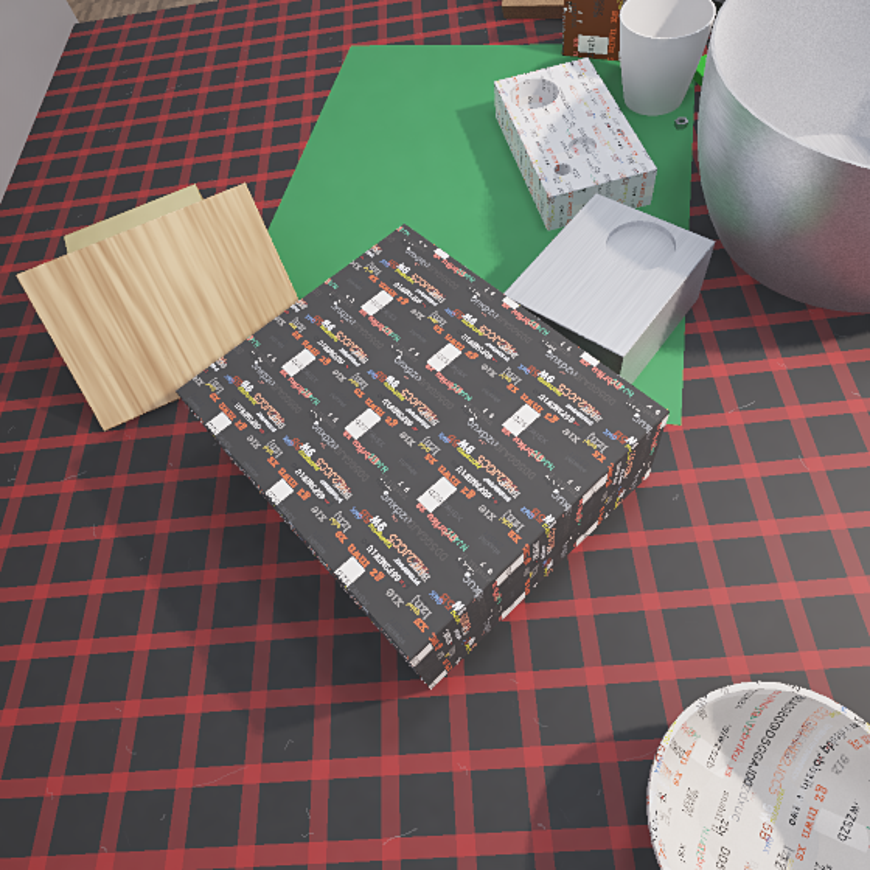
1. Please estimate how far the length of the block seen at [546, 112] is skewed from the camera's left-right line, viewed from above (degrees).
77
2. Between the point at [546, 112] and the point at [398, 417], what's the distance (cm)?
33.5
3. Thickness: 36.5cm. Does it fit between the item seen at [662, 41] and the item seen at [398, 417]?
nope
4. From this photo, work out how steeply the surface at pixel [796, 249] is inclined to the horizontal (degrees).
78
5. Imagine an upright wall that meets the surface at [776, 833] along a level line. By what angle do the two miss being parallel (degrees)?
90
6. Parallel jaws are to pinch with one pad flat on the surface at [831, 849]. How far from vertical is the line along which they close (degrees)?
37
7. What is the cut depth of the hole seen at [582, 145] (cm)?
0.6
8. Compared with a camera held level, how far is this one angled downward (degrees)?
59
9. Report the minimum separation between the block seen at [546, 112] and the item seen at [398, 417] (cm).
11.5
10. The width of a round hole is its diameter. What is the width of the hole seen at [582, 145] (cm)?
2.2
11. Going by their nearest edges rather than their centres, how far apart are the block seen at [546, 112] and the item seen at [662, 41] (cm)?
2.0
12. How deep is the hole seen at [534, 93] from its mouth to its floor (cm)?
2.3
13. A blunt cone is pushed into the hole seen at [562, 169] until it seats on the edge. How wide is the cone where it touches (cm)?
1.4
